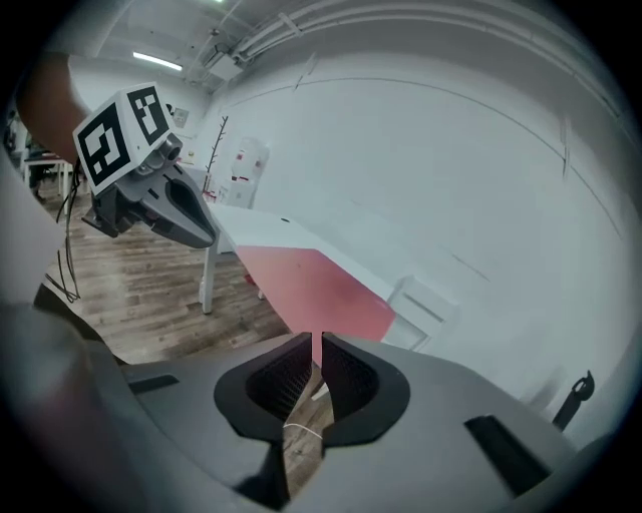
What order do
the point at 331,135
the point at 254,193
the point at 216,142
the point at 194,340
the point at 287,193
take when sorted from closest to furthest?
the point at 194,340
the point at 331,135
the point at 287,193
the point at 254,193
the point at 216,142

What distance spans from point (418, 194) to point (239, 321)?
4.679 ft

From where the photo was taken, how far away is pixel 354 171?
0.923m

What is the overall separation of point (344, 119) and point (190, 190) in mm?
1246

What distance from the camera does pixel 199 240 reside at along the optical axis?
15.9 centimetres

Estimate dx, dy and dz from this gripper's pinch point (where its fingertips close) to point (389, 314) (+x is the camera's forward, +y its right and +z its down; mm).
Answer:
(349, 234, 137)

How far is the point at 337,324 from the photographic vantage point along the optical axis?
317 mm

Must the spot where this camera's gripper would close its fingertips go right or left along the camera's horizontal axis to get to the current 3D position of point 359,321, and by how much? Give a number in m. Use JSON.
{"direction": "right", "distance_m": 0.105}

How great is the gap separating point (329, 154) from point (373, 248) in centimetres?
76.2

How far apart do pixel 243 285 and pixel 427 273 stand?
4.727 feet

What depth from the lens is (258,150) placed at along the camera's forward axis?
1.250m

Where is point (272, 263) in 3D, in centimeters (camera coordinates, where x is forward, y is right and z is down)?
(42.3, -13.9, 1.9)

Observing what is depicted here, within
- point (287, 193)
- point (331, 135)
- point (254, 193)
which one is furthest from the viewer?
point (254, 193)

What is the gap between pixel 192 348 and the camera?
62.3cm

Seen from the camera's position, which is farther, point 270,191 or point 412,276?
point 270,191

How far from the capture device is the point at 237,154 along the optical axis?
47.53 inches

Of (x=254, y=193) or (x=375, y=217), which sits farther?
(x=254, y=193)

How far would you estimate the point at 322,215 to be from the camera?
108.0 cm

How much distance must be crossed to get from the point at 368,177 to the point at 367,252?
48.7 cm

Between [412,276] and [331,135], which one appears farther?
[331,135]

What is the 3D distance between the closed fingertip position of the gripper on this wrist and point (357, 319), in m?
0.296

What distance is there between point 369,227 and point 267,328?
3.307 feet

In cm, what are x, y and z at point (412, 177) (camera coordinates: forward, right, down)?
(74.8, 53.9, -46.3)

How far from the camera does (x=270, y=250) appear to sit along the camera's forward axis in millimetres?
479

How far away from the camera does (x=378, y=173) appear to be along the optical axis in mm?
846

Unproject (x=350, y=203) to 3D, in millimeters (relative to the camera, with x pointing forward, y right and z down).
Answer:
(964, 198, -351)

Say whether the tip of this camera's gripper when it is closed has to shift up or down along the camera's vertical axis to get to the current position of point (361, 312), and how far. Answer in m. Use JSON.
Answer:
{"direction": "down", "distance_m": 0.103}
